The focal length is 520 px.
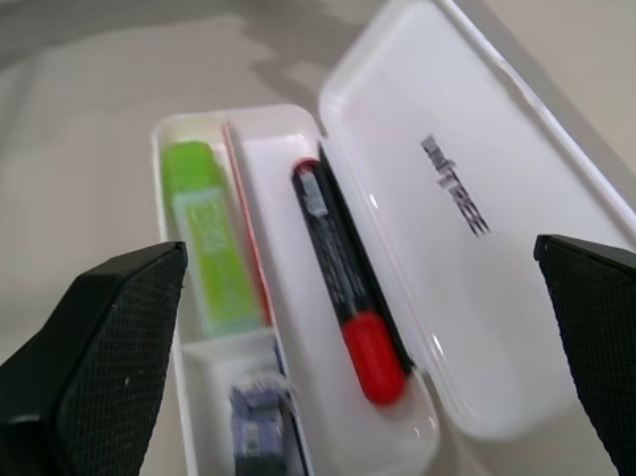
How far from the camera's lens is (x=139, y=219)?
25.4cm

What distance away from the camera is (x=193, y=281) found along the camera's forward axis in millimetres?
222

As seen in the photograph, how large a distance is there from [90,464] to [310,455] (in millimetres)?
126

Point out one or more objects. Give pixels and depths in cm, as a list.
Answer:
- red marker [342, 265]: 21.8 cm

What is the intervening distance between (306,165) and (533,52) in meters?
0.26

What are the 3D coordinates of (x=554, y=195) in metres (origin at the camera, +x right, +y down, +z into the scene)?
(0.081, -0.015, 0.177)

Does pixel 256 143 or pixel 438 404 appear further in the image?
pixel 256 143

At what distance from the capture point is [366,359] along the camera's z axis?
196 millimetres

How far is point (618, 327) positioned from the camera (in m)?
0.08

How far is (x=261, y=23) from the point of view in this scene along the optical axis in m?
0.39

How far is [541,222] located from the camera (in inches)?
7.02

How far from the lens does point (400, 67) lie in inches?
9.99

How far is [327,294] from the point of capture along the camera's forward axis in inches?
8.90

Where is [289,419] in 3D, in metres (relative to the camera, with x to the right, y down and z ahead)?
(-0.010, 0.064, 0.184)

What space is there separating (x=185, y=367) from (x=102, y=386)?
14.3cm

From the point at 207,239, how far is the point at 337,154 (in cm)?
8.2

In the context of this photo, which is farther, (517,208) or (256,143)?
(256,143)

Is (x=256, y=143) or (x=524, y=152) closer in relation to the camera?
(x=524, y=152)
